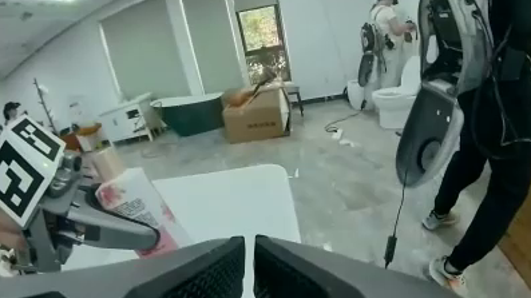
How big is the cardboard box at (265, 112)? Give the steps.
Actual size: about 79.9 cm
Edges: (225, 120), (290, 108)
Size in pixels = sqrt((290 - 225)^2 + (120 - 108)^2) = 66 px
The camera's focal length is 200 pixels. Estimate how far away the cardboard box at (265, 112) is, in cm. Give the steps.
Depth = focal length * actual size / size in pixels = 200 * 79.9 / 66 = 242.1 cm
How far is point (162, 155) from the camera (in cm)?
278.2
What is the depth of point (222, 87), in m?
3.600
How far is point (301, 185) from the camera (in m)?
1.665
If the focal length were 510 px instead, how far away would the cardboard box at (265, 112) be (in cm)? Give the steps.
Depth = focal length * actual size / size in pixels = 510 * 79.9 / 66 = 617.4 cm
